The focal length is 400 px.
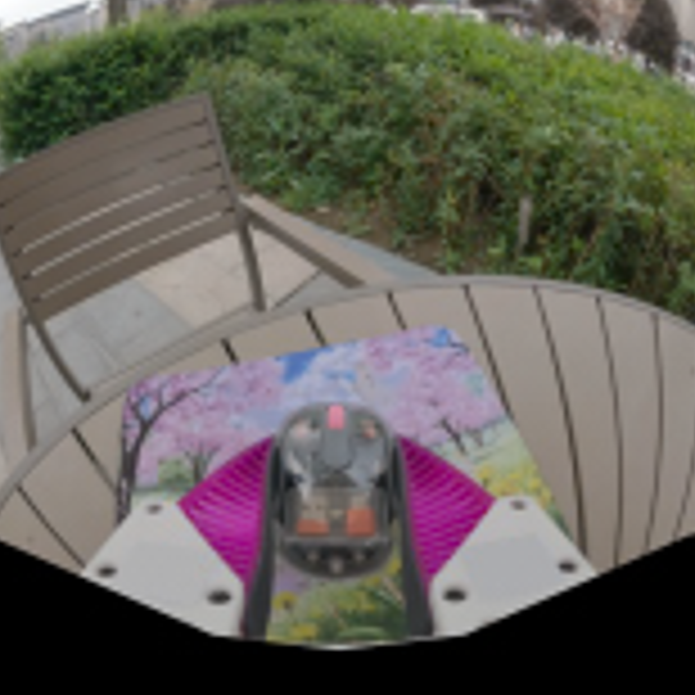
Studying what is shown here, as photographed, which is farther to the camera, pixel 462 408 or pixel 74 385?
pixel 74 385

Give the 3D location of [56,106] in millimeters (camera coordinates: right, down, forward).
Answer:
(-2149, -1662, 1849)

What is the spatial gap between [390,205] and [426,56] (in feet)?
3.284

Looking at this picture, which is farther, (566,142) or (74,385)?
(566,142)

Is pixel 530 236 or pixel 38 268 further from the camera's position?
pixel 530 236

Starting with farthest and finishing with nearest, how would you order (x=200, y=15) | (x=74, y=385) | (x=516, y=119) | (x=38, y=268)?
(x=200, y=15) > (x=516, y=119) > (x=74, y=385) > (x=38, y=268)

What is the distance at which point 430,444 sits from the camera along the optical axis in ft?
0.820

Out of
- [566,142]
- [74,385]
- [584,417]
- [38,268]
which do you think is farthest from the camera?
[566,142]

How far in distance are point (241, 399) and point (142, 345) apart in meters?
1.288

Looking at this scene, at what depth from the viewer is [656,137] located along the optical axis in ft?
3.185

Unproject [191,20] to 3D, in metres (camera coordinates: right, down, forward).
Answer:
(-1.359, -2.760, 2.309)

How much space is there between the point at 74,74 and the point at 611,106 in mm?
3400

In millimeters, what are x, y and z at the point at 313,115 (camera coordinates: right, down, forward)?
(-183, -1260, 1887)

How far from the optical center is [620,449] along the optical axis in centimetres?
23.4

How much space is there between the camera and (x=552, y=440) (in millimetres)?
248

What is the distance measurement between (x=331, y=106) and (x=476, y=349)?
204.8 centimetres

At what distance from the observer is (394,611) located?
7.00 inches

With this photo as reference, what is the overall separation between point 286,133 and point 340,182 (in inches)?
15.97

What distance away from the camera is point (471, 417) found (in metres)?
0.262

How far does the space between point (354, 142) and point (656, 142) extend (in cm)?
141.7

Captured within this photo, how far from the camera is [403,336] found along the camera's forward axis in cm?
31.6

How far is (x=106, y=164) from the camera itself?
0.559 m

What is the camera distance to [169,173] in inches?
24.99
